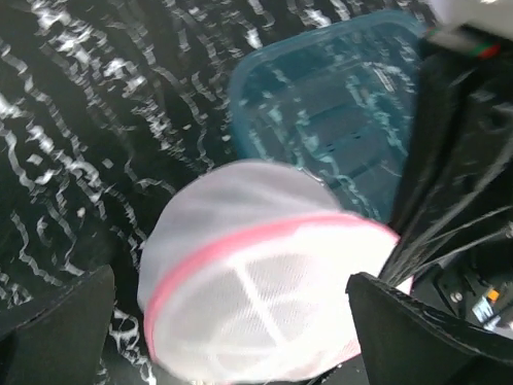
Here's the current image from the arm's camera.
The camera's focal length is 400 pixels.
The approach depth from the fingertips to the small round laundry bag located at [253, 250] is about 1.4 in.
